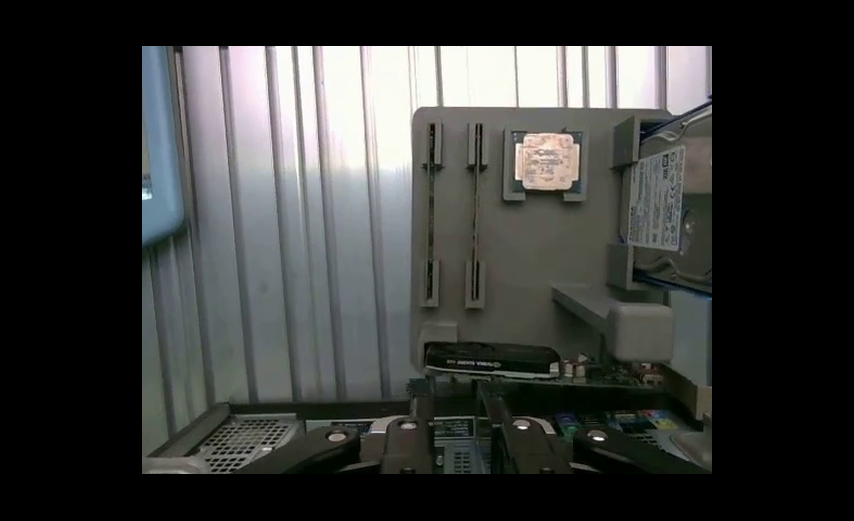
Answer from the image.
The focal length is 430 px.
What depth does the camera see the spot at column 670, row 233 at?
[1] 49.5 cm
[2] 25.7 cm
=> [2] 25.7 cm
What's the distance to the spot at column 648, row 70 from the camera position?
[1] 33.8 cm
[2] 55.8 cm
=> [1] 33.8 cm
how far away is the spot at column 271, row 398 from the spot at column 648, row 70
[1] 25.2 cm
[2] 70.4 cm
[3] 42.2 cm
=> [3] 42.2 cm
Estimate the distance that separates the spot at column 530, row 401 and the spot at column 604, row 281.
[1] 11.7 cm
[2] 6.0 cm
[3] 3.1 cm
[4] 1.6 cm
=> [1] 11.7 cm
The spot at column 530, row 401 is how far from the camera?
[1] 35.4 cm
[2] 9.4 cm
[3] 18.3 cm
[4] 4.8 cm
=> [1] 35.4 cm
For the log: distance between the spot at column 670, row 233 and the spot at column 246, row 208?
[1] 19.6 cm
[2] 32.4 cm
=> [2] 32.4 cm
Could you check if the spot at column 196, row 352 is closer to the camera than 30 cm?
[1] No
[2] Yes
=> [1] No
